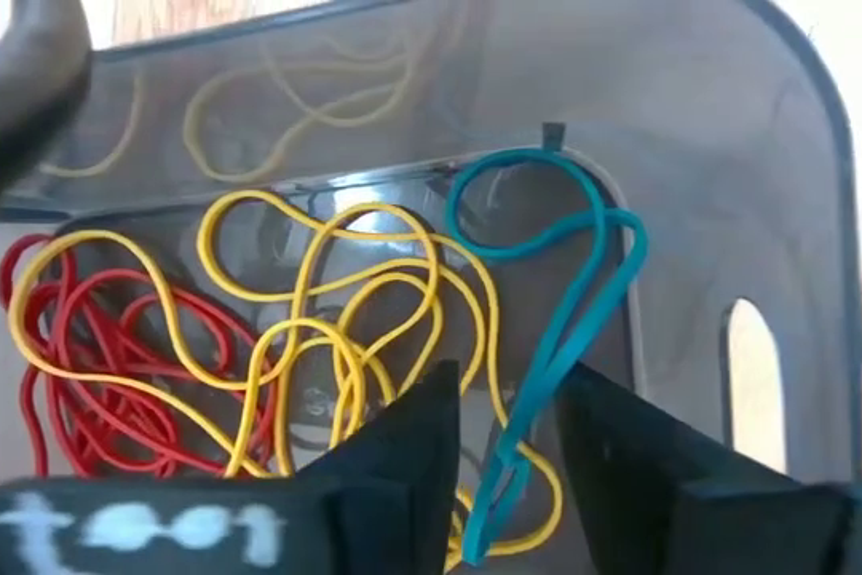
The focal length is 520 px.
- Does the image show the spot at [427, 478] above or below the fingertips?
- Below.
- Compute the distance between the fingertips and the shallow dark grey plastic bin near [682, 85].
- About 83 mm.
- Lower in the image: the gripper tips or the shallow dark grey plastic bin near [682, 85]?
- The gripper tips.
